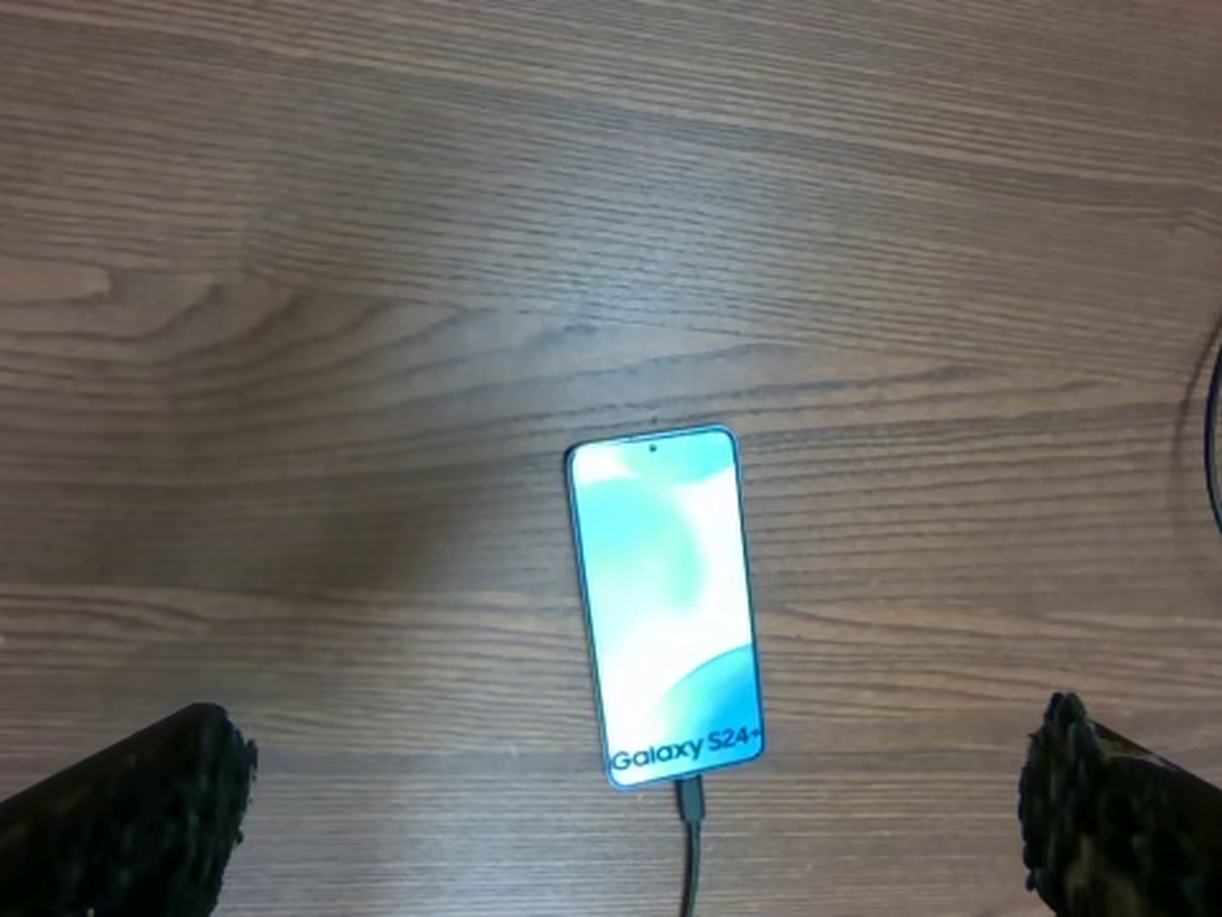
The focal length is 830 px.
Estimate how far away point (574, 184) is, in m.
0.347
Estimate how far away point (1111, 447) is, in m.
0.419
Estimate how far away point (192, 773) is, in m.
0.086
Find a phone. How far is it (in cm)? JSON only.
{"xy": [653, 482], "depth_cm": 36.0}
